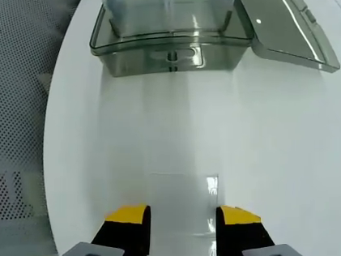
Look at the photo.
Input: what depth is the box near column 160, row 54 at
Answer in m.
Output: 0.111
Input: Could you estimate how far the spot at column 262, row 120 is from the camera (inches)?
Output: 5.1
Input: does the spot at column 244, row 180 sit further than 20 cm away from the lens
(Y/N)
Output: N
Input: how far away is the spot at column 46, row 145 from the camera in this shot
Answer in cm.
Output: 13.5
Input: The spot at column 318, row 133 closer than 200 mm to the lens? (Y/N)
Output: Y
